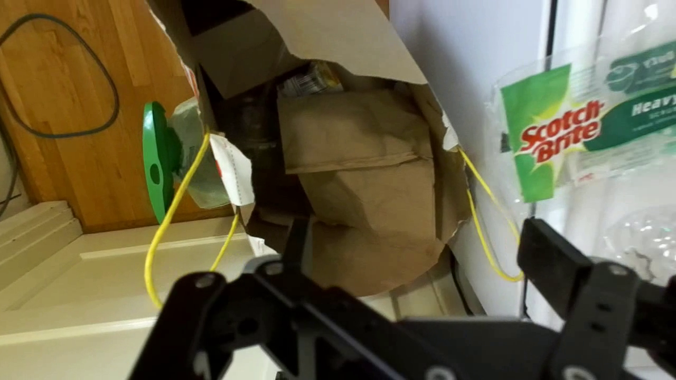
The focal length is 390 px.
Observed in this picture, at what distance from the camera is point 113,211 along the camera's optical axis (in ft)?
4.170

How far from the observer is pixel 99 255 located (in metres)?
1.136

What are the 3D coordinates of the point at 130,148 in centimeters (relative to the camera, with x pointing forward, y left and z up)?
(119.6, 65.0, 13.5)

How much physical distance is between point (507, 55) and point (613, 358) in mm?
299

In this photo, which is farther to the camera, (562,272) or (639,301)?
(562,272)

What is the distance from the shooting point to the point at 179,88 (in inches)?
44.70

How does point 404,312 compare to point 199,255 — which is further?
point 199,255

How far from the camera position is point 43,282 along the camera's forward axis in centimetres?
101.2

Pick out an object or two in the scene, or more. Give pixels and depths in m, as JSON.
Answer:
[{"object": "small brown paper bag", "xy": [364, 195], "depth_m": 0.451}, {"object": "green plastic Scotch-Brite wrapper", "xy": [587, 122], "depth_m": 0.211}]

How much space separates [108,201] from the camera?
126.0 centimetres

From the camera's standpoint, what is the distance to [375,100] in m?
0.424

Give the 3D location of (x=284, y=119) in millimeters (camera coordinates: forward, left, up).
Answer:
(412, 60, 77)

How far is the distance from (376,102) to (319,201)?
0.482 feet

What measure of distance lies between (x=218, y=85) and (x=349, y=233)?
24.4cm

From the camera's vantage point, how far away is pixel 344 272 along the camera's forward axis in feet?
1.560

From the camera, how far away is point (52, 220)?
1190mm

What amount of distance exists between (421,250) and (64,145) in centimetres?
121.9

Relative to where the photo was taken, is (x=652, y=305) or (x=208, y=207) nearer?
(x=652, y=305)
